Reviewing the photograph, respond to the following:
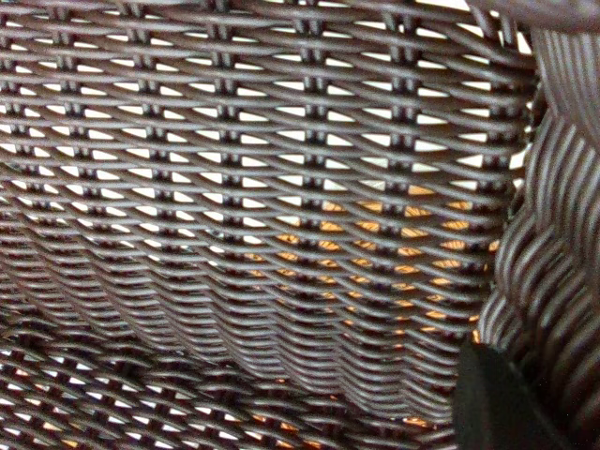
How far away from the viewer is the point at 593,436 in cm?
10.6

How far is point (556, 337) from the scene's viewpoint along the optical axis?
0.12 m

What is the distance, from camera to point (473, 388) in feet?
0.35

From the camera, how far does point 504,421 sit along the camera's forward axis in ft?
0.30

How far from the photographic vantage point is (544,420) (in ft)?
0.31

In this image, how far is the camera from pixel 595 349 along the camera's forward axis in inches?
4.39

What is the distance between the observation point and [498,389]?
4.01 inches

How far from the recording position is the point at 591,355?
0.11 meters
